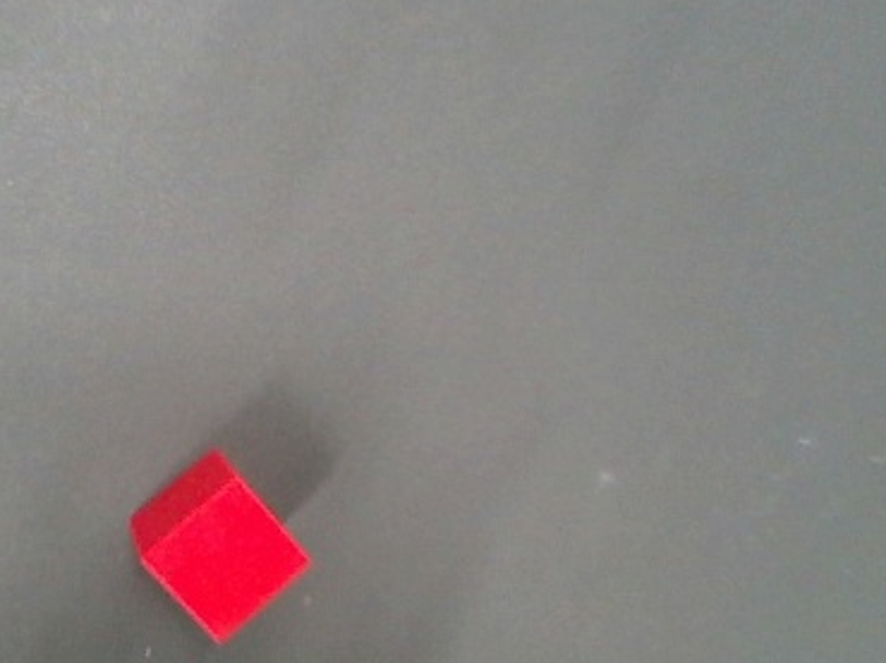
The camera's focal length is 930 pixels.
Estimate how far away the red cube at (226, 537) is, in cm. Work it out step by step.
True span: about 3.4 cm
Edge pixels: (167, 588), (264, 506)
Span in the image = sqrt((264 - 167)^2 + (588 - 506)^2) = 127 px
Depth = focal length * true span / span in the image = 930 * 3.4 / 127 = 24.9 cm
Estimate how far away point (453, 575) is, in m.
0.313
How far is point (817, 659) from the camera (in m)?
0.362
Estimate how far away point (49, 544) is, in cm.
27.5
